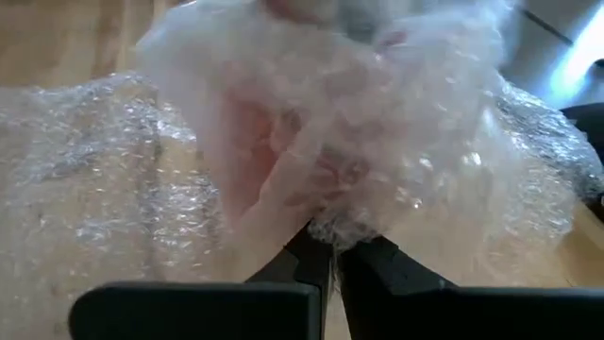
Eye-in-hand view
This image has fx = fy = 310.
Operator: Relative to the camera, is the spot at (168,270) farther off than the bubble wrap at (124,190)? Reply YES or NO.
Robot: NO
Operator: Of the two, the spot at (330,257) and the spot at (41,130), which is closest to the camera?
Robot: the spot at (330,257)
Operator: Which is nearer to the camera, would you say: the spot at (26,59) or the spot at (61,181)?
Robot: the spot at (61,181)
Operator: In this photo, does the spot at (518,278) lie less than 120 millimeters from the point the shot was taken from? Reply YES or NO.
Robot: NO
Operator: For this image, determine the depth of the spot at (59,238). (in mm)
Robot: 170 millimeters
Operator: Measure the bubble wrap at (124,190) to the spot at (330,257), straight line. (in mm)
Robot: 170 millimeters
